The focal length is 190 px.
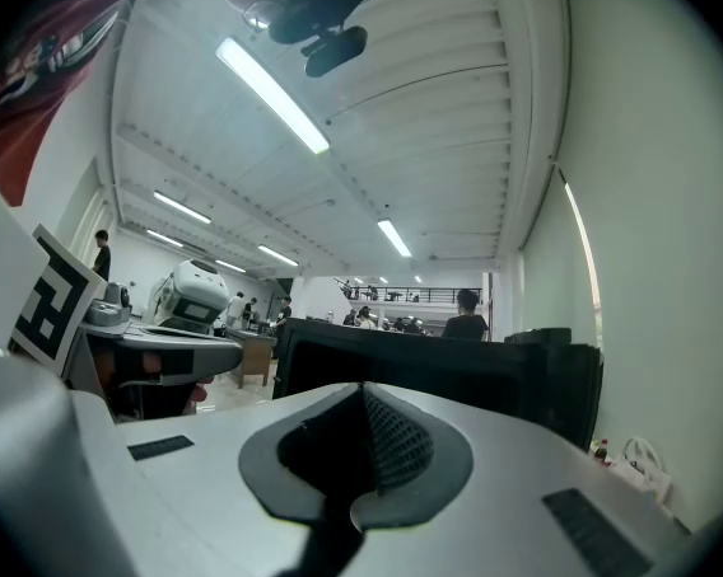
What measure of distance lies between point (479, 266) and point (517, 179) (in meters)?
2.36

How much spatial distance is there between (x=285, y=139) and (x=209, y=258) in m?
4.66

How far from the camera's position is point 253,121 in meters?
1.58

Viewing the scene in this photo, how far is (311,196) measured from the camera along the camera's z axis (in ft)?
9.31

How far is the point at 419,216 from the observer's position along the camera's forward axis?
9.758ft

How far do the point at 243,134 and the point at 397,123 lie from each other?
6.043 ft

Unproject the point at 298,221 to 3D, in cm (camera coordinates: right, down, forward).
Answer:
(-127.3, -135.0, 362.5)

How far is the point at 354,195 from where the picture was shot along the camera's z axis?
2.55 meters

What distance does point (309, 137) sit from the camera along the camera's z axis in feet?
4.67

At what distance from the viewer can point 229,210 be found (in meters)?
3.29

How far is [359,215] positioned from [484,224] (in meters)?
2.11

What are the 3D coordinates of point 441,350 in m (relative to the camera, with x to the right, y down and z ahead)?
(0.096, 0.075, 0.215)

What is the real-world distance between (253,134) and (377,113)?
1.49m

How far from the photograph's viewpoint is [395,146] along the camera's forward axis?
5.957 ft

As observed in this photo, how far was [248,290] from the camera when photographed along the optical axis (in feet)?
15.41

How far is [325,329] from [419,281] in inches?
163.67

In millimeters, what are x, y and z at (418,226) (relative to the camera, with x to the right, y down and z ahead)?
(1015, -1107, 3249)

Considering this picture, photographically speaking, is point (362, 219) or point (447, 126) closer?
point (447, 126)

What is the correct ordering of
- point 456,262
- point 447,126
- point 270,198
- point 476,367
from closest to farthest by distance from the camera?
point 476,367, point 447,126, point 270,198, point 456,262

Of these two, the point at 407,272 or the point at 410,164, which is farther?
the point at 407,272

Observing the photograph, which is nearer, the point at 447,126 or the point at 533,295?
the point at 447,126

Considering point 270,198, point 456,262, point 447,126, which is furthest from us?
point 456,262

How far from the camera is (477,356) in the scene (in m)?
0.19
